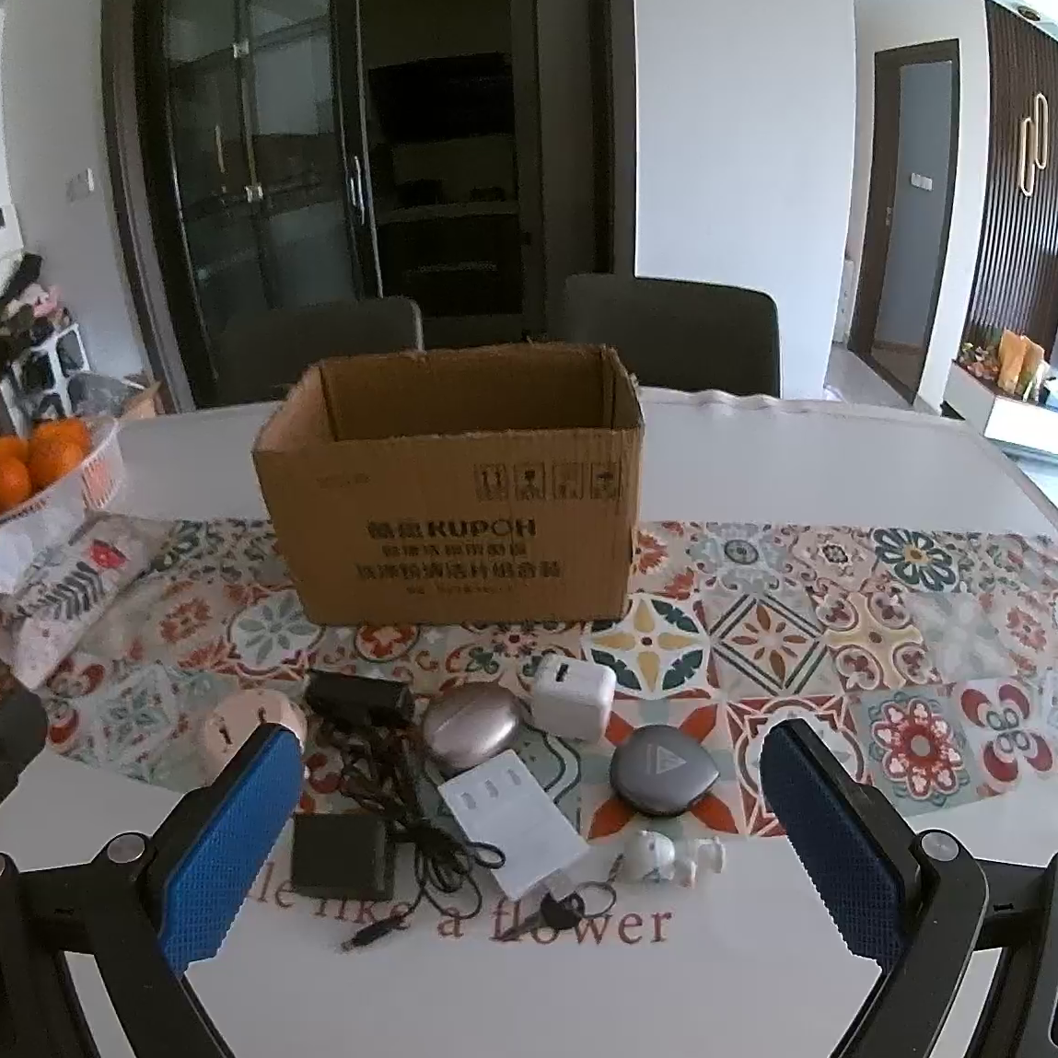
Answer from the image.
The small white figurine seen at (651, 859) and the white plug cube seen at (569, 693): which one is nearer to the camera? The small white figurine
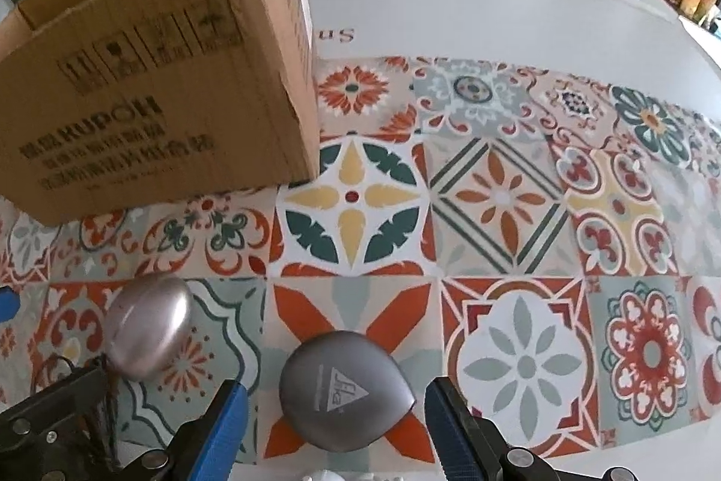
The patterned tile-print cloth seen at (574, 247) and the dark grey teardrop-shaped case: which one is nearer to the camera? The dark grey teardrop-shaped case
